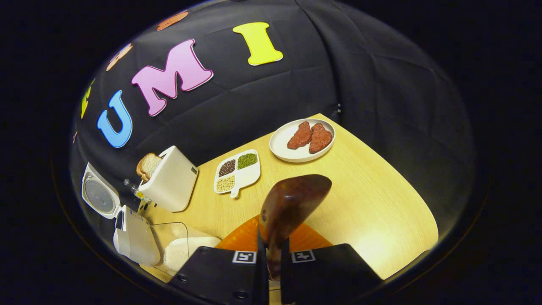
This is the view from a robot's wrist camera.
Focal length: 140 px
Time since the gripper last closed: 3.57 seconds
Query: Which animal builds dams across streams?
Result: The beaver
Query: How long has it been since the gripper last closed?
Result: It has been 3.57 seconds since the gripper last closed.
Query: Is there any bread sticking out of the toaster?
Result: Yes, there is bread sticking out of the top of the toaster.
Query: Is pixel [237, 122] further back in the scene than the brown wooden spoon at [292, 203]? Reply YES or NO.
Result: YES
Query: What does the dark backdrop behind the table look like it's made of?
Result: Black fabric
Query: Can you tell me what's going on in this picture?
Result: A fisheye view shows a light-coloured table with a white toaster, a divided dish and a plate of reddish-brown meat-like pieces, with colourful letters on a dark cloth behind it.
